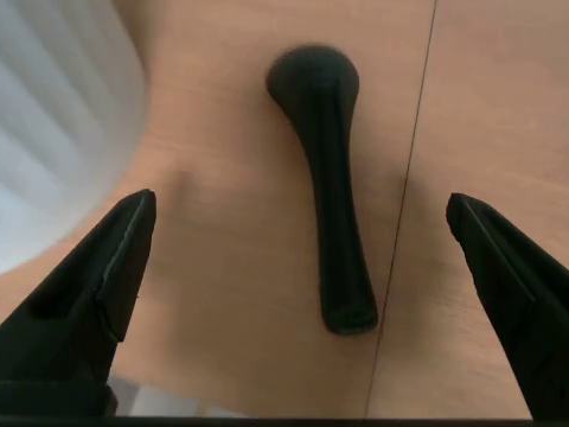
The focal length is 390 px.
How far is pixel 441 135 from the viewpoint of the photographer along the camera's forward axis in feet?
0.70

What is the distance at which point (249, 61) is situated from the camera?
0.21m

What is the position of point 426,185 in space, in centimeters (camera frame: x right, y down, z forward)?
(7.2, -1.4, 19.8)

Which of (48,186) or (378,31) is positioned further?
(378,31)

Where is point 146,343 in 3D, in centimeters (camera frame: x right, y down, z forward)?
(-5.8, 5.5, 16.1)

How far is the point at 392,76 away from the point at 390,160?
0.06 meters

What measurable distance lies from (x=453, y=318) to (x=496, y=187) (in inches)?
2.91

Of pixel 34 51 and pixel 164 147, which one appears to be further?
pixel 164 147

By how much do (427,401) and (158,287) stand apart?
122mm

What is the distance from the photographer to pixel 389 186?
0.20 meters

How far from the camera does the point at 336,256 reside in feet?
0.54

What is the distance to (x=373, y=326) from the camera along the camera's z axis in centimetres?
16.1

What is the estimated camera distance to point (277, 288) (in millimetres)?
172

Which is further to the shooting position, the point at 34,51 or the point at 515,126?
the point at 515,126

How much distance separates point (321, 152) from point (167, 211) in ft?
0.26

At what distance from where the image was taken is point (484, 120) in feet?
0.71

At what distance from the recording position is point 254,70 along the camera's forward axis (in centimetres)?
21.2
